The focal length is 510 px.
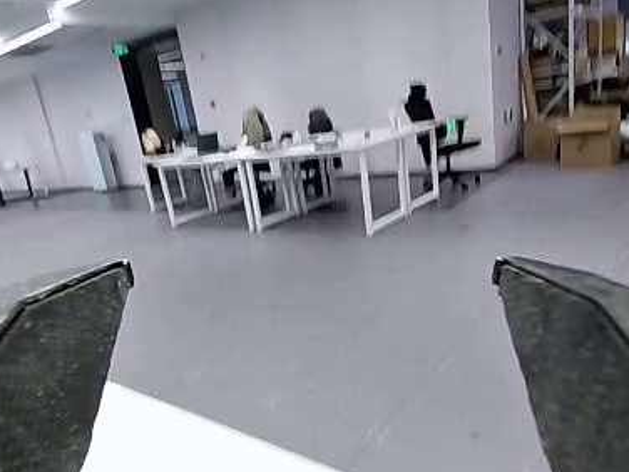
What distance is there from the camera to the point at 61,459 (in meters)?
0.074

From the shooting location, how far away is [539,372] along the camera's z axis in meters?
0.084

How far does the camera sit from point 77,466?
0.078 m

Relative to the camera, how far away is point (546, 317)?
81 mm

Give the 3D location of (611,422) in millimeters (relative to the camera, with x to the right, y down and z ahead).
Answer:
(38, 24, 64)

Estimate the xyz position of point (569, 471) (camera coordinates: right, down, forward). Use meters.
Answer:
(0.037, 0.035, 0.074)

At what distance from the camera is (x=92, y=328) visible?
8.6cm

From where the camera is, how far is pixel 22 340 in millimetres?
68

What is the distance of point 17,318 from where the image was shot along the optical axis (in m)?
0.068

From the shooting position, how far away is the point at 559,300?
7.7 centimetres

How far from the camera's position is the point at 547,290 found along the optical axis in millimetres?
80
